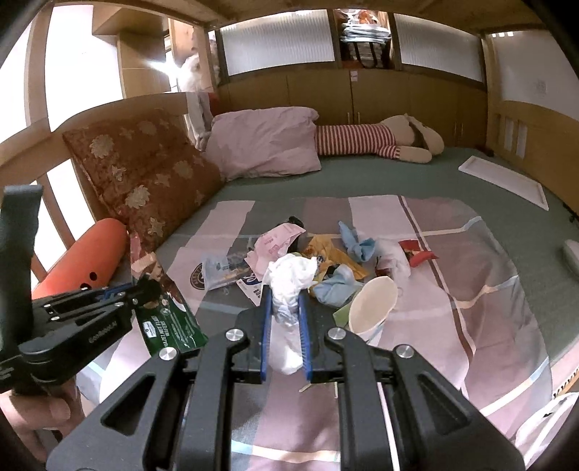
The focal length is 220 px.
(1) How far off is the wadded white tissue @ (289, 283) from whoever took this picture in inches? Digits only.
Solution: 5.4
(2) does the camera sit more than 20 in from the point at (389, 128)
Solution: yes
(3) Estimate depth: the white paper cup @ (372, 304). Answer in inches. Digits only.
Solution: 8.8
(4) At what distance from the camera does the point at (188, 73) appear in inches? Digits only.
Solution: 40.9
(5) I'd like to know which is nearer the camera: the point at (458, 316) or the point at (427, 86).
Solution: point at (458, 316)
